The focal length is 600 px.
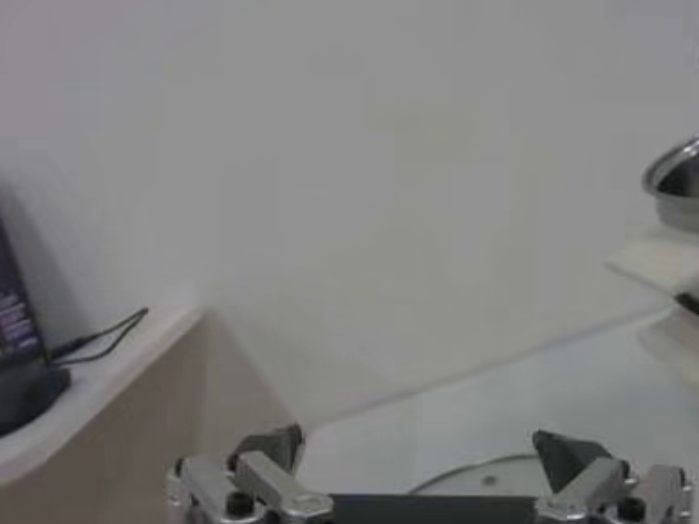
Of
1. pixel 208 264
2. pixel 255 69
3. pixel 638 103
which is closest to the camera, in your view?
pixel 638 103

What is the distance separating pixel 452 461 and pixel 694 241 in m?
0.335

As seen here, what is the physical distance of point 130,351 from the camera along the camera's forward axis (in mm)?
631

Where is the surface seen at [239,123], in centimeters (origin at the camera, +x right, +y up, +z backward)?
(-12.4, 15.6, -69.7)

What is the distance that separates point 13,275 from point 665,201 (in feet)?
2.335

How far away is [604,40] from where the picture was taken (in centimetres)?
60.8

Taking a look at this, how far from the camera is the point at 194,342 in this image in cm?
77.0

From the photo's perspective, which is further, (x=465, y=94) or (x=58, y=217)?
(x=58, y=217)

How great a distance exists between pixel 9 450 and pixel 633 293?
630 millimetres

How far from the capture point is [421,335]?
71.9 cm

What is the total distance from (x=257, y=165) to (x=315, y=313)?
188mm

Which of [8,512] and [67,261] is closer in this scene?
[67,261]

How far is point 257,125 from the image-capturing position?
0.694 meters

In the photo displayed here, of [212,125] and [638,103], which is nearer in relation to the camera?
[638,103]

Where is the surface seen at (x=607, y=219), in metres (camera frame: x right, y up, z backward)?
(0.291, 0.048, -0.651)

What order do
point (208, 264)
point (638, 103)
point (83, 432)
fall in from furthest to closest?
1. point (83, 432)
2. point (208, 264)
3. point (638, 103)

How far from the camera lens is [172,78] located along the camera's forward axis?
698mm

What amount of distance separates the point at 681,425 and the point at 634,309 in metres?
0.226

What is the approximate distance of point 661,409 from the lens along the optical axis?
0.496 metres

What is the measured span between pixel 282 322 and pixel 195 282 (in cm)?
11.8

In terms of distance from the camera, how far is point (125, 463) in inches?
32.55

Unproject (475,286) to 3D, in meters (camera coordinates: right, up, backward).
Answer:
(0.150, -0.029, -0.694)

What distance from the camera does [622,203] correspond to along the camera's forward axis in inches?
25.34
